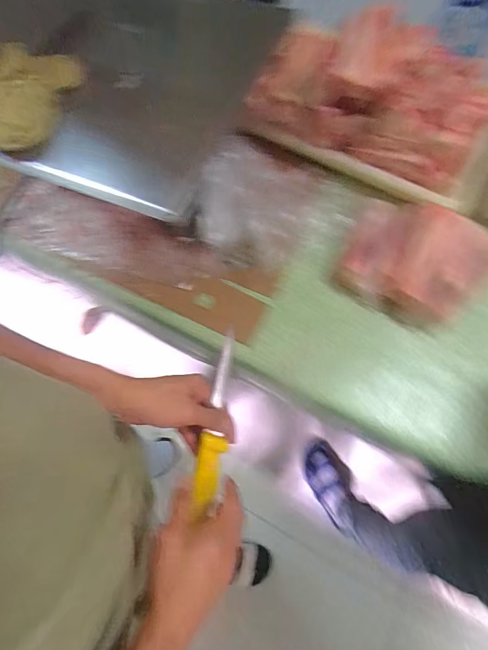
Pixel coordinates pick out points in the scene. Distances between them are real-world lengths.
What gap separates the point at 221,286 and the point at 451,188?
20.32 inches

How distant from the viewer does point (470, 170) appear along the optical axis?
75.9 cm

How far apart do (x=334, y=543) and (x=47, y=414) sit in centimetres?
116.9

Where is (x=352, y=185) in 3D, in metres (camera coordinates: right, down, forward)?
(0.251, -0.330, 0.801)

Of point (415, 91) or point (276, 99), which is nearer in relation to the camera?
point (415, 91)

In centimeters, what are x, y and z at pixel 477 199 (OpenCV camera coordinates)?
(47.0, -25.8, 70.3)

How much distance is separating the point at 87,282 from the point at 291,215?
0.46 metres

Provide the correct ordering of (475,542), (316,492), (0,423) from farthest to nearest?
1. (316,492)
2. (475,542)
3. (0,423)

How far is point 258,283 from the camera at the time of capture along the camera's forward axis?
2.376 feet

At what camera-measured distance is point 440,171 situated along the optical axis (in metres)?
0.70

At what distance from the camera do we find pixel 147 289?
0.73 meters

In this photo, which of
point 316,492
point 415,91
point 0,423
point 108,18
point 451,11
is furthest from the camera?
point 451,11

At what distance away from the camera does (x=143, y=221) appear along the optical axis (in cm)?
75.9

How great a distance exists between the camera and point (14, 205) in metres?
0.79

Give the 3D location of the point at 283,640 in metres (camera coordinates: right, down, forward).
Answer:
(0.129, 1.071, 1.373)

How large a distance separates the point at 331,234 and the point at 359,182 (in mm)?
172

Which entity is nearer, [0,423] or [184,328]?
[0,423]

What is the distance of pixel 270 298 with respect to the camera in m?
0.73

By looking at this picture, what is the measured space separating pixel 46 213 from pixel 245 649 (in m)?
1.54

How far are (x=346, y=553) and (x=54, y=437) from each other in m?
1.16

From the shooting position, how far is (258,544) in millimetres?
1220

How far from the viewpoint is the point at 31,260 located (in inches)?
34.02
